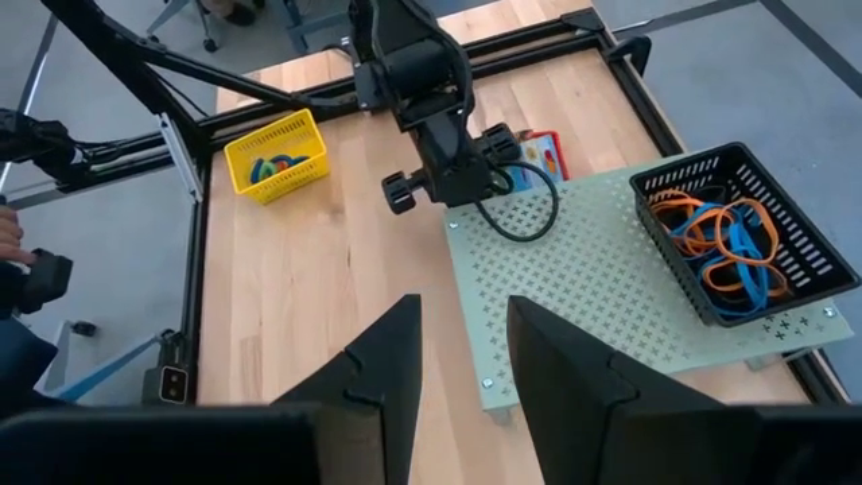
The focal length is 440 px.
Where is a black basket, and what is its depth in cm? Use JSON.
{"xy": [725, 166], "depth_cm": 42.0}
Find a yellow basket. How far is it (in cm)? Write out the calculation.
Location: (288, 136)
Opposite edges: (231, 180), (320, 138)
Size in pixels = √((320 - 231)² + (180 - 138)²) = 98 px
Physical size ≈ 15.7 cm
Distance from the camera = focal length × physical size / size in pixels = 440 × 15.7 / 98 = 70.5 cm
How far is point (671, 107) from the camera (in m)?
1.752
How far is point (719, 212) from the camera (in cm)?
38.8
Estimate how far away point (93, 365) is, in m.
1.535
